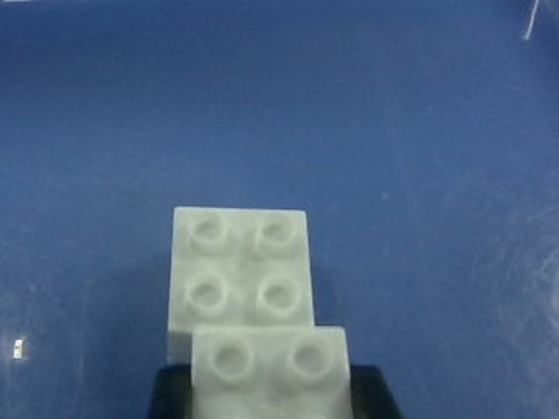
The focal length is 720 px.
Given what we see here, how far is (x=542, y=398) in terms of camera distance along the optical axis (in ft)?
0.591

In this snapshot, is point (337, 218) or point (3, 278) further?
point (337, 218)

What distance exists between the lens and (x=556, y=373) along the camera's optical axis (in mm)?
184

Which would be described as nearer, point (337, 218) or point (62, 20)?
point (337, 218)

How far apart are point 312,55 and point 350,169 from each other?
4.5cm

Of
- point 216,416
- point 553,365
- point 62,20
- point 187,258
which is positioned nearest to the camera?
point 216,416

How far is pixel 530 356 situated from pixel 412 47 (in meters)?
0.105

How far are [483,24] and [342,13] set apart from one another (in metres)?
0.049

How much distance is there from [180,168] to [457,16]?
0.115 meters

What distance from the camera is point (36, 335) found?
0.171m

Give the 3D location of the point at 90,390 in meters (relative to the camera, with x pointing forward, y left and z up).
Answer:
(0.166, 0.043, -0.042)

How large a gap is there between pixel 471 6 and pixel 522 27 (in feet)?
0.060

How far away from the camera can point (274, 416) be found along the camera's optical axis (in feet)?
0.477

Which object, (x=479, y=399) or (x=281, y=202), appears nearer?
(x=479, y=399)

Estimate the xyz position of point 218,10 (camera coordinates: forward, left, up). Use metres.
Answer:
(0.237, 0.021, 0.067)

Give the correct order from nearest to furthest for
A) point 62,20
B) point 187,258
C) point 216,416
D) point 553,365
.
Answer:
point 216,416
point 187,258
point 553,365
point 62,20

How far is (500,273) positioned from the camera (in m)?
0.197

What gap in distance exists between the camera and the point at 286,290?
162 mm

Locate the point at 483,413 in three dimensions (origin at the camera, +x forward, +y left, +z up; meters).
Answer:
(0.176, -0.047, -0.047)

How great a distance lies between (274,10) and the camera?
24.0 centimetres

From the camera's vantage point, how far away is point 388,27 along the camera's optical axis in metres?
0.242

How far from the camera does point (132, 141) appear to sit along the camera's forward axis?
0.204 metres
